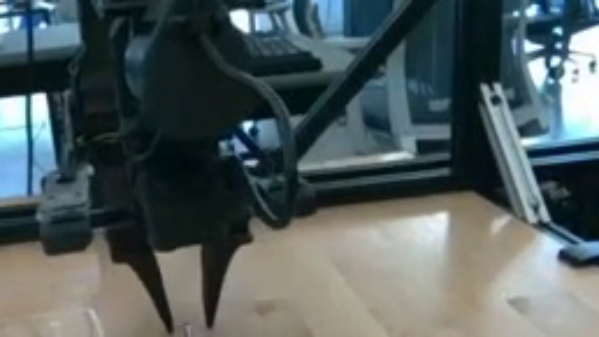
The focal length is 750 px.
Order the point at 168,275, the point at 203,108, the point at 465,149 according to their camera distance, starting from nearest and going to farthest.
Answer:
the point at 203,108, the point at 168,275, the point at 465,149

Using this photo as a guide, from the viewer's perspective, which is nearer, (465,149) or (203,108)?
(203,108)

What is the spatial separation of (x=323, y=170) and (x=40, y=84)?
1.889ft

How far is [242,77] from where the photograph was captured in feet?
1.307

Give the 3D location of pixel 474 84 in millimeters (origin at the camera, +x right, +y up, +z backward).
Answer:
(167, 79, -805)

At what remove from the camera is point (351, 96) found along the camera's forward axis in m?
0.843

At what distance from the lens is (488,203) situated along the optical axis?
0.793 metres

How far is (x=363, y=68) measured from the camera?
0.834 meters

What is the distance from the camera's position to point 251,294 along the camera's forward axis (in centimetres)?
59.2

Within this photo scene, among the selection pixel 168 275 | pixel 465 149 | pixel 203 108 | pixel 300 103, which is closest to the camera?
pixel 203 108

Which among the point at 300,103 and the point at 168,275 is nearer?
the point at 168,275

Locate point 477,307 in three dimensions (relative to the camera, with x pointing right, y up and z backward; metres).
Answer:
(0.122, -0.100, -0.557)

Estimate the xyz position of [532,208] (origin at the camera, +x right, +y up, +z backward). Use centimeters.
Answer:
(20.6, -3.8, -73.5)

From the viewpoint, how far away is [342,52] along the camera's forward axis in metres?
1.430

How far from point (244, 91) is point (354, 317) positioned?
21.9cm

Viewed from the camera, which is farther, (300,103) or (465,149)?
(300,103)

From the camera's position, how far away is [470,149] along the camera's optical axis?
0.818 m

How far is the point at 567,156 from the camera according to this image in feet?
2.724

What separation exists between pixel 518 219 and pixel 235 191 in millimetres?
379

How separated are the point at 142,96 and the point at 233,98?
48 millimetres

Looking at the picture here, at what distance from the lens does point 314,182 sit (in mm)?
853

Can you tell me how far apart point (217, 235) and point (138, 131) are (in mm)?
77
